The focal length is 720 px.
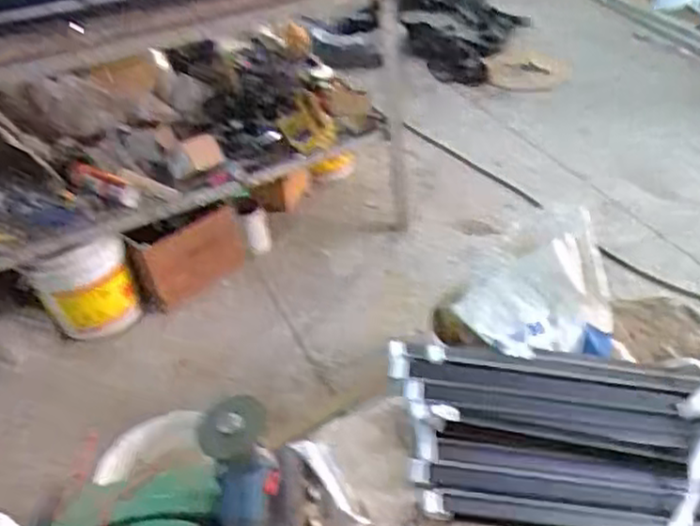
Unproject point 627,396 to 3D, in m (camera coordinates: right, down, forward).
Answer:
(0.584, 0.281, 1.442)

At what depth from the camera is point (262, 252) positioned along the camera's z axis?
259.2 centimetres

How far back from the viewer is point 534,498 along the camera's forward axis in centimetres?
125.8

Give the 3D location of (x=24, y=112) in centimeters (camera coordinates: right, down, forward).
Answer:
(-94.5, -43.6, 226.9)

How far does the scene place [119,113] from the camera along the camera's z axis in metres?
2.38

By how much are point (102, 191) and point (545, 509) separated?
1.47m

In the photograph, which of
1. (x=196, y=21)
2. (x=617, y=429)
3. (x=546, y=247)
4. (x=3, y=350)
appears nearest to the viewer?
(x=617, y=429)

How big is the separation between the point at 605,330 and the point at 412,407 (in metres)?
0.56

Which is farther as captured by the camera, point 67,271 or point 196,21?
point 67,271

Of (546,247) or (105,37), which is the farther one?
(105,37)

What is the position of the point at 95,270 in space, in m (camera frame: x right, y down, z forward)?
(-0.712, 0.027, 2.131)

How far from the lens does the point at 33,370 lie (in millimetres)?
2066

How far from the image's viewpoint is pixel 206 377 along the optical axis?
2057mm

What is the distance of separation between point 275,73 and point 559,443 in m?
1.85

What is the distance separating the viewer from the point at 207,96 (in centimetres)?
247.4

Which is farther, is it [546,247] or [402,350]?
[546,247]

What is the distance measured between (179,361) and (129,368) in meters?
0.14

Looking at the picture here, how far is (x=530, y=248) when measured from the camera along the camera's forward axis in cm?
165.4

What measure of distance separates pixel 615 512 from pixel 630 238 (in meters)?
1.32

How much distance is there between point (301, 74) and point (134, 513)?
1978 millimetres

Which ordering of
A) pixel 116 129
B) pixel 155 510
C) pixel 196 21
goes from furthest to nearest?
pixel 116 129 > pixel 196 21 > pixel 155 510

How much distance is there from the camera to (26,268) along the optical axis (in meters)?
1.97

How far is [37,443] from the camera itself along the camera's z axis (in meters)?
1.89
